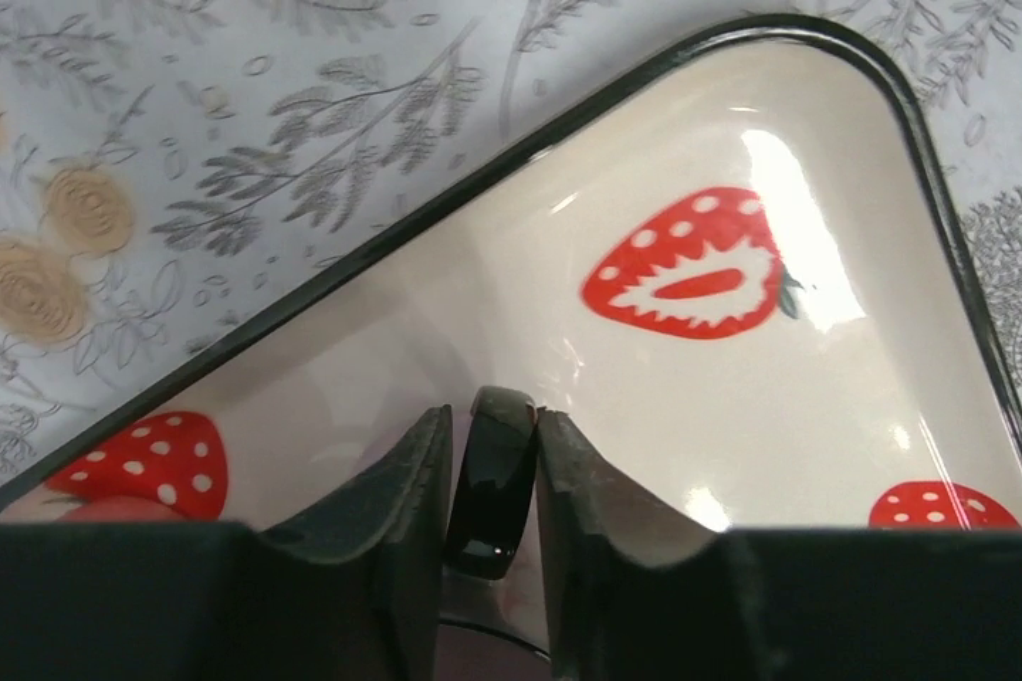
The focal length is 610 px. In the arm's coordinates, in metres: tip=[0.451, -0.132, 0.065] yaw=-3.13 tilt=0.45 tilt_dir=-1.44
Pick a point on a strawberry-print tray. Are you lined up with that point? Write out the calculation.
Strawberry-print tray: pixel (690, 270)
Where the gripper would land: (512, 344)
Offset right in the image ≈ 0.051 m
Offset up in the image ≈ 0.025 m
Image right, in the arm's axes = (cos(yaw), sin(yaw)) = (cos(-3.13), sin(-3.13)) = (-1.000, -0.012)
Image up, in the arm's axes = (-sin(yaw), cos(yaw)) = (0.012, -1.000)
Move = offset right * image right + offset up * image up = 0.051 * (-1.000, -0.012) + 0.025 * (0.012, -1.000) = (-0.051, -0.026) m
New position = tip + move = (0.451, -0.132) + (-0.051, -0.026) = (0.400, -0.158) m
Length of the move = sqrt((-0.051)^2 + (-0.026)^2) = 0.057 m
Lined up (within 0.02 m)? 0.057 >= 0.02, so no
